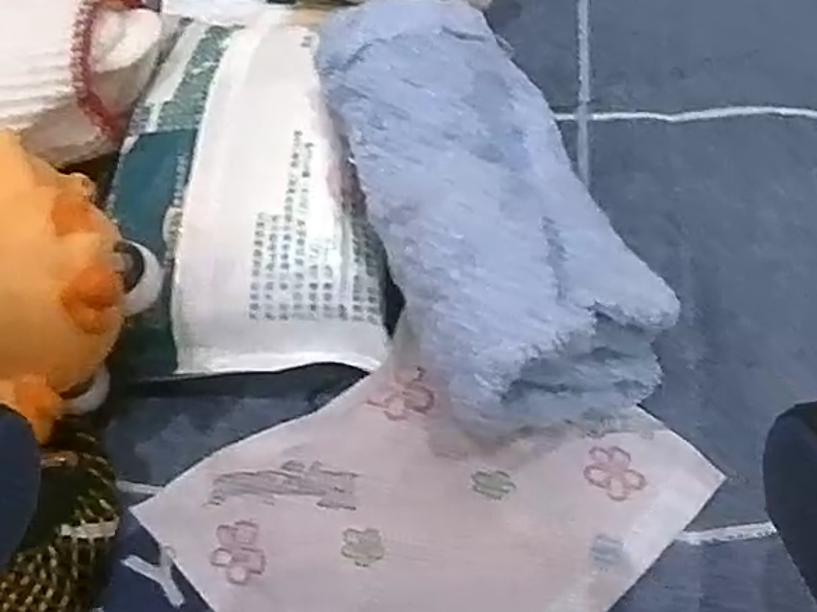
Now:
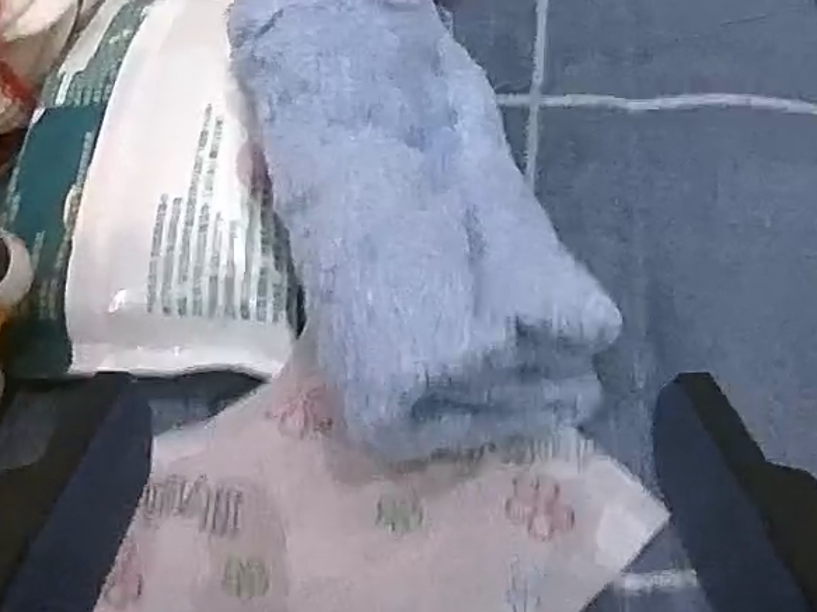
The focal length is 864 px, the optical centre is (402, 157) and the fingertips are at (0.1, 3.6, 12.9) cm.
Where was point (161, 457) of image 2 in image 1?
[271, 448]
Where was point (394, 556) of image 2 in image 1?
[491, 522]
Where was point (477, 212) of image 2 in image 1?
[552, 218]
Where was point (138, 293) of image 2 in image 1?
[241, 301]
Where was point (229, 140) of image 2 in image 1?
[319, 161]
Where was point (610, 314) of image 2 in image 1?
[670, 304]
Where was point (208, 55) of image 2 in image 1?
[292, 84]
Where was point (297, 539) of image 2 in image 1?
[407, 510]
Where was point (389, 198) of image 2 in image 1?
[481, 208]
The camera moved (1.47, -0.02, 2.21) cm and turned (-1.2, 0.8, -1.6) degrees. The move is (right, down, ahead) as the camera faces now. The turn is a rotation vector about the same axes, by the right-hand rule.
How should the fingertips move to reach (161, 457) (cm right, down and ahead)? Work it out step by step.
Same point in image 1: (271, 448)
Lens distortion: too large to triangulate
Depth ≈ 15.3 cm
Right of the camera ≈ -4.6 cm
Down from the camera ≈ 5.7 cm
From the fingertips = (right, down, depth) - fingertips = (-4.6, 5.7, 15.3) - (0.1, 3.6, 12.9) = (-4.7, 2.1, 2.4) cm
Is that point where the fingertips would close? no
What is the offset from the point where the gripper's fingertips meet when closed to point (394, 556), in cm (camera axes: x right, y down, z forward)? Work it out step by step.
Same point in image 1: (491, 522)
Lens distortion: too large to triangulate
Depth ≈ 13.9 cm
Right of the camera ≈ -0.1 cm
Down from the camera ≈ 7.0 cm
From the fingertips = (right, down, depth) - fingertips = (-0.1, 7.0, 13.9) - (0.1, 3.6, 12.9) = (-0.2, 3.4, 1.0) cm
Is that point where the fingertips would close? no
